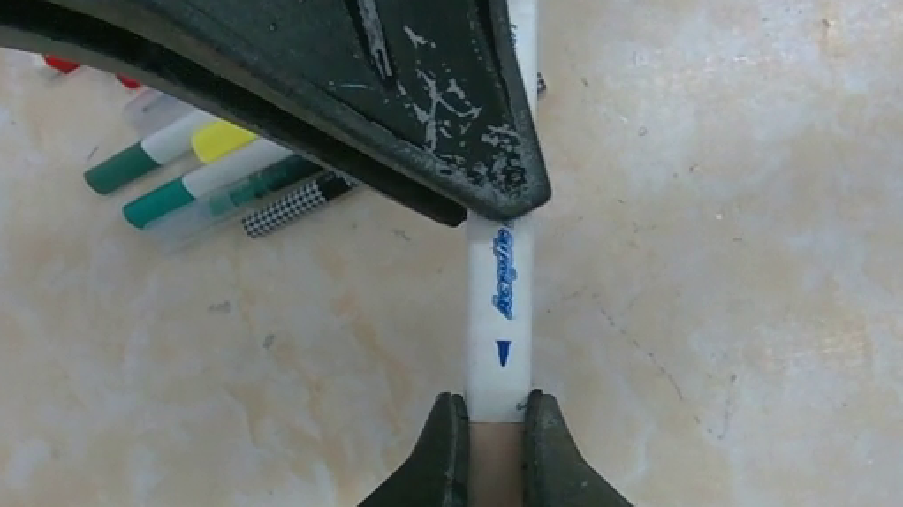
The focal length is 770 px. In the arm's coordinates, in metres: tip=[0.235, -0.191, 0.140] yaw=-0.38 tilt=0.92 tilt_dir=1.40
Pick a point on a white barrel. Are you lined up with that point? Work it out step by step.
White barrel: at (500, 302)
Going straight down, the gripper lands at: (501, 418)
Error right in the image: about 0.001 m
Error up in the image: about 0.022 m
Image right, in the arm's axes = (cos(yaw), sin(yaw)) = (cos(-0.38), sin(-0.38)) = (0.929, -0.371)
Image up, in the arm's axes = (-sin(yaw), cos(yaw)) = (0.371, 0.929)
Move = error right * image right + error up * image up = 0.001 * (0.929, -0.371) + 0.022 * (0.371, 0.929) = (0.009, 0.020) m
Target = tip + move = (0.235, -0.191) + (0.009, 0.020) = (0.244, -0.171) m
Length of the move = sqrt(0.009^2 + 0.020^2) = 0.022 m
Lined up (within 0.02 m)? 0.022 >= 0.02, so no
